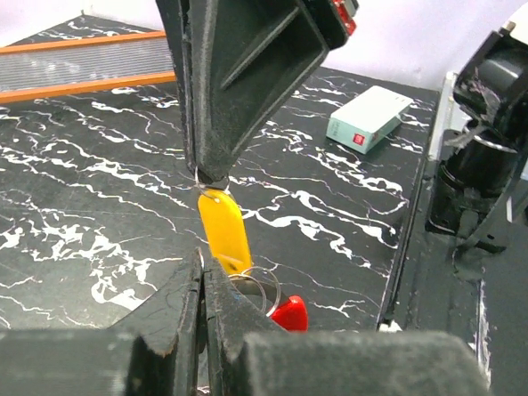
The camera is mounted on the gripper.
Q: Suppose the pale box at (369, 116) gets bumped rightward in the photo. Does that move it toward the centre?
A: no
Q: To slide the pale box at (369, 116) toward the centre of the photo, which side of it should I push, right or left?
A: right
